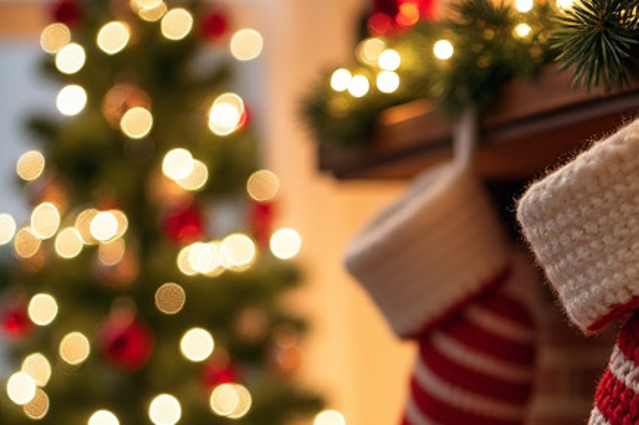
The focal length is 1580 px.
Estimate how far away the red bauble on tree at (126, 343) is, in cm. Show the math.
Edges: (127, 309), (127, 371)
Actual size ≈ 10.6 cm
Apparent size = 371 − 309 = 62 px
Distance from the camera = focal length × actual size ÷ apparent size = 1580 × 10.6 ÷ 62 = 270.1 cm
